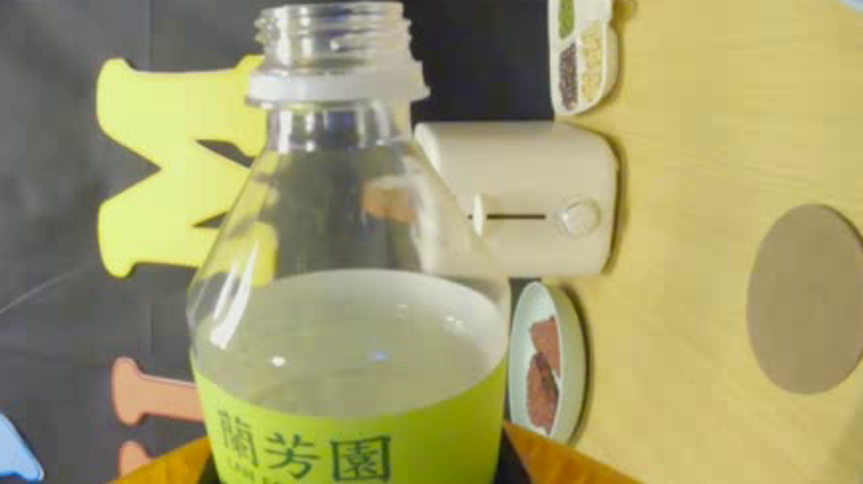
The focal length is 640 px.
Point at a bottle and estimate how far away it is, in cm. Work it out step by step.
Location: (349, 303)
Endpoints: (192, 346), (507, 346)
Size in pixels = 507 - 192 = 315 px
Real size ≈ 5.0 cm
Depth = focal length × real size / size in pixels = 640 × 5.0 / 315 = 10.2 cm
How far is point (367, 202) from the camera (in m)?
0.098
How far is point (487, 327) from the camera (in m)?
0.098
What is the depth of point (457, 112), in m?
0.810
